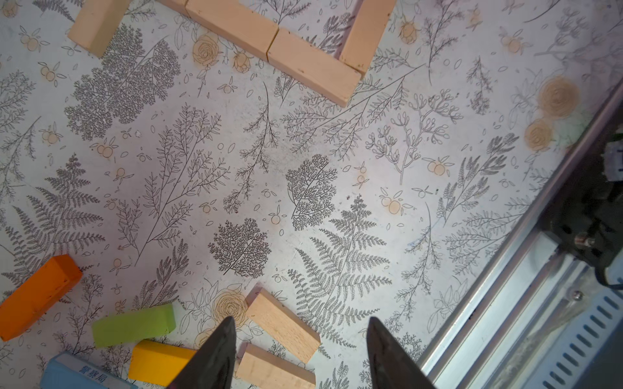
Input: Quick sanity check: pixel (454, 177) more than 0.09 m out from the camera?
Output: yes
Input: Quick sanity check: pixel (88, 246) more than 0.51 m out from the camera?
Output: no
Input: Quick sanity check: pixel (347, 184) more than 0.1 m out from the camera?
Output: yes
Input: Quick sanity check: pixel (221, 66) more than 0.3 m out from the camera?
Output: no
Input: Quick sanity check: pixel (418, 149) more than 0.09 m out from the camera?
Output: yes
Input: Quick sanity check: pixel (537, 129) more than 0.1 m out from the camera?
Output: yes
